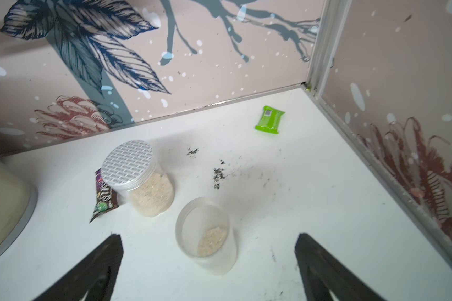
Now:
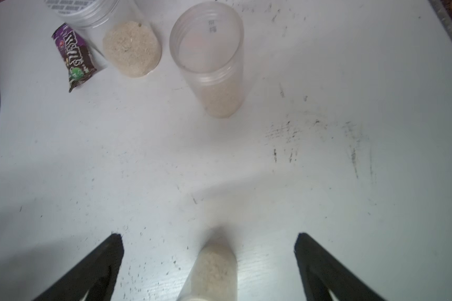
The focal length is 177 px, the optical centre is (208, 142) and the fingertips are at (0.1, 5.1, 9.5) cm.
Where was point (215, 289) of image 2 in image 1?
out of view
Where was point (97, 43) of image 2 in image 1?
[126, 197]
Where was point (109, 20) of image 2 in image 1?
[140, 187]
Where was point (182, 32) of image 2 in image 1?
[185, 215]
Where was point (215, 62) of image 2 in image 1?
[207, 249]
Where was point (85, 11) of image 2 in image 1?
[125, 184]
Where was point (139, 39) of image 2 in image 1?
[158, 187]
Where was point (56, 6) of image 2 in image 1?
[107, 177]
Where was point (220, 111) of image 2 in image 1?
[215, 270]
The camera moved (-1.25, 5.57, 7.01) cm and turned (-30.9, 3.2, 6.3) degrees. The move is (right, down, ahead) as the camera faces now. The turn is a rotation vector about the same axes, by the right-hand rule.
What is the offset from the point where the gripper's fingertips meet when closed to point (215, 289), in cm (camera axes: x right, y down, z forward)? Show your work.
In image 1: out of view, so can't triangulate
Depth ~ 15.1 cm
Right of the camera ~ 0.6 cm
Down from the camera ~ 11.8 cm
Offset = (right, down, depth) - fingertips = (0.6, 11.8, 15.1) - (0.1, 5.1, 9.5) = (0.5, 6.7, 5.6) cm
Would closing now pinch that exact spot? no
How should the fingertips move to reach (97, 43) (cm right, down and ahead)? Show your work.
In image 1: (126, 197)
Lens distortion: small, but non-square pixels can throw off triangulation
Depth ~ 21.9 cm
Right of the camera ~ -13.9 cm
Down from the camera ~ -11.5 cm
Offset = (right, down, depth) - fingertips = (-13.9, -11.5, 21.9) - (0.1, 5.1, 9.5) = (-14.0, -16.6, 12.4) cm
Would closing now pinch that exact spot? no
